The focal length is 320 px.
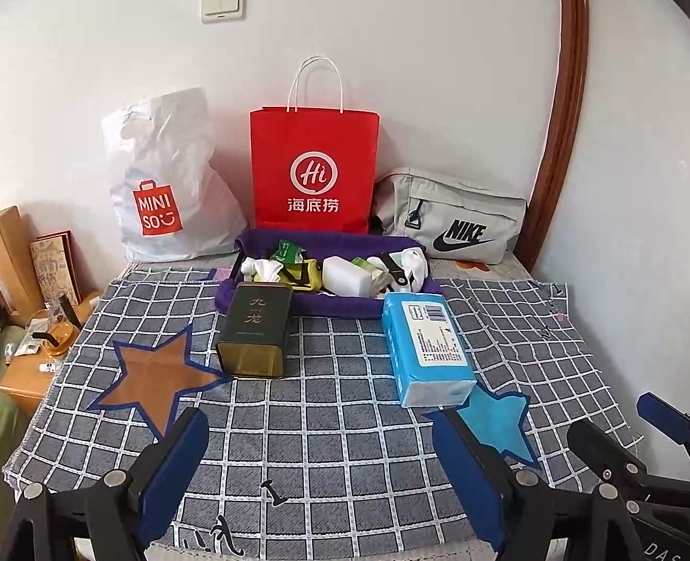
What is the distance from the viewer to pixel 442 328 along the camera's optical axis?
0.40 m

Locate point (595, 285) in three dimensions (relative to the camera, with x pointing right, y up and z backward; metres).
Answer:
(0.593, 0.014, -0.589)

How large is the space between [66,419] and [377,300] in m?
0.47

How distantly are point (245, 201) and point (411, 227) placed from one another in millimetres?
365

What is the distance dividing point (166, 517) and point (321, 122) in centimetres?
57.4

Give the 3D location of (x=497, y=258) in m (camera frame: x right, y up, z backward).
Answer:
(0.356, 0.061, -0.691)

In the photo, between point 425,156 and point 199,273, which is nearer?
point 199,273

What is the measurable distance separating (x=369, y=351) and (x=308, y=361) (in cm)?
8.7

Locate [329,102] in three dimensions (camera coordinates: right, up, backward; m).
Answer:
(-0.026, 0.377, -0.602)

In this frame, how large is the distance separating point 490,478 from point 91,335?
1.760ft

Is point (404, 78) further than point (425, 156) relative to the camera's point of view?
No

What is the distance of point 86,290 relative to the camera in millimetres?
735

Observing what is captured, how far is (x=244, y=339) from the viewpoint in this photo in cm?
34.7

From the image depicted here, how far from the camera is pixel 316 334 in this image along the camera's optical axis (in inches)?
17.64

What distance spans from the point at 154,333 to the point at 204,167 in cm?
28.0

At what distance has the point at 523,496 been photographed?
2.32 inches

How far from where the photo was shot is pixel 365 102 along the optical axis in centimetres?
61.4

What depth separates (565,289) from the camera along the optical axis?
0.64 metres

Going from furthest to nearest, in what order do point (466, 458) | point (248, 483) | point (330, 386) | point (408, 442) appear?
point (330, 386) → point (408, 442) → point (248, 483) → point (466, 458)

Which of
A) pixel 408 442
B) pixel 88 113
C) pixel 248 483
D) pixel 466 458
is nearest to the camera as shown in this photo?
pixel 466 458

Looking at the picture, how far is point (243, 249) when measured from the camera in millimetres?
565

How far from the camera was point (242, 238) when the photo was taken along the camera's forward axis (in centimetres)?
57.5

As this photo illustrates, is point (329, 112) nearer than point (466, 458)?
No
